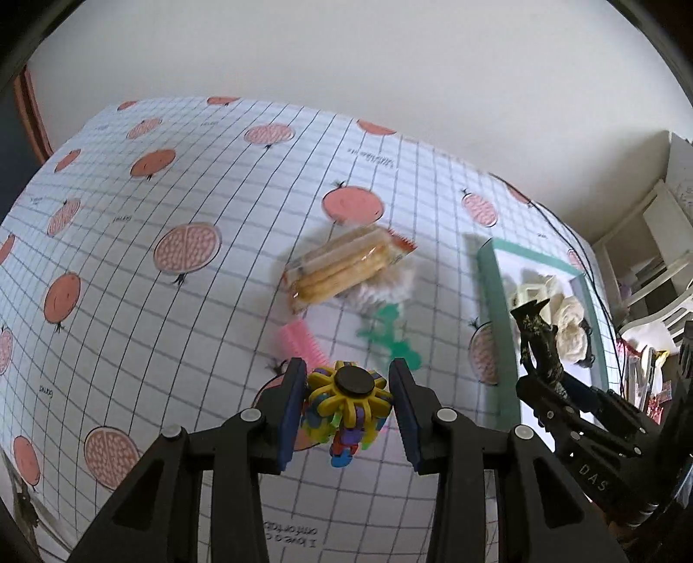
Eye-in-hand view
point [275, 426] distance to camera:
0.073 m
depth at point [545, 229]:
0.375 m
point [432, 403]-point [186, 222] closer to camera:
point [432, 403]
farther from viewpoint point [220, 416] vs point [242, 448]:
point [220, 416]
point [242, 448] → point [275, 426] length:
0.014 m
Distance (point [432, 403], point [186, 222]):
0.273 m
